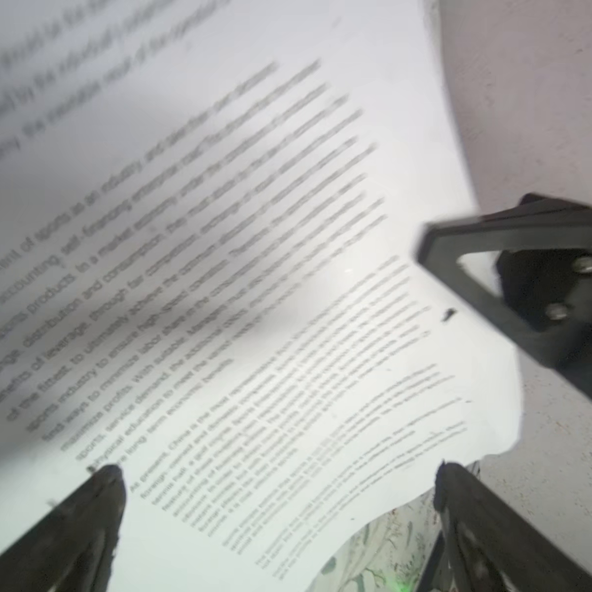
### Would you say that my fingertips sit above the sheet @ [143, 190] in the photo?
No.

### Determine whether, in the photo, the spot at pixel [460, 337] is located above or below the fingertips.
The spot at pixel [460, 337] appears above the fingertips in the photo.

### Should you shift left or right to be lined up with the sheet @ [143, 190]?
Left, no doubt.

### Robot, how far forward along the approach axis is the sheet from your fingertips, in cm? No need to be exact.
4 centimetres.

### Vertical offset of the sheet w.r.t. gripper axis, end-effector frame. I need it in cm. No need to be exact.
I'd say 7 centimetres up.

